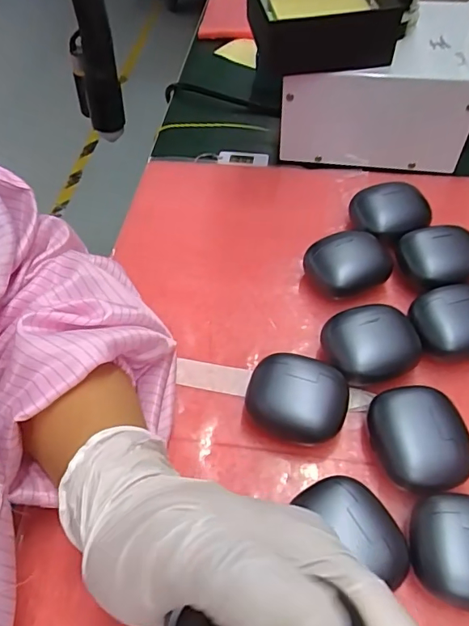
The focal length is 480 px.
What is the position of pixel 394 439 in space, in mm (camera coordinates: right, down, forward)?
(86, 68, 261)

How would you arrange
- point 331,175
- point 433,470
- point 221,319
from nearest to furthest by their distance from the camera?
point 433,470 < point 221,319 < point 331,175

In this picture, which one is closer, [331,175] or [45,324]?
[45,324]

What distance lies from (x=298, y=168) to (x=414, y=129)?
0.322 feet

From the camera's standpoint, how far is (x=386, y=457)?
26.1 cm

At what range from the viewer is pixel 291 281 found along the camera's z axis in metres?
0.360

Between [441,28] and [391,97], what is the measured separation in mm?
86

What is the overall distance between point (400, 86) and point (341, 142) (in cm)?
6.4

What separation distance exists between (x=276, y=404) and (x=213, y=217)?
18.7 centimetres

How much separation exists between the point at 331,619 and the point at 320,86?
37.1 centimetres

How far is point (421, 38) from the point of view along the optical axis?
15.75 inches

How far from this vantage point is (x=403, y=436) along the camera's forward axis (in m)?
0.259

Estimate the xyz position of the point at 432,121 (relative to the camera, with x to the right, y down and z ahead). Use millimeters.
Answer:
(156, -151, 387)

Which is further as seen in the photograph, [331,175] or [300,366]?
[331,175]

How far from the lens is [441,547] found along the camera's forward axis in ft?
0.748

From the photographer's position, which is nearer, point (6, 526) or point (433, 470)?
point (6, 526)

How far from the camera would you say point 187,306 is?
1.143 ft

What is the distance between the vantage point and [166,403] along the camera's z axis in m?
0.286

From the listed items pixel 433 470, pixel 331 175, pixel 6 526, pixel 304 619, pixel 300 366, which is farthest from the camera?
pixel 331 175

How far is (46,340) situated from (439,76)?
0.332 meters

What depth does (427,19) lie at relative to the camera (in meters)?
0.413

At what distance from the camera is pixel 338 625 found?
0.311 ft

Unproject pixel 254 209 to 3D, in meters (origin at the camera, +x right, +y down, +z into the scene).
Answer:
(0.016, -0.086, 0.402)
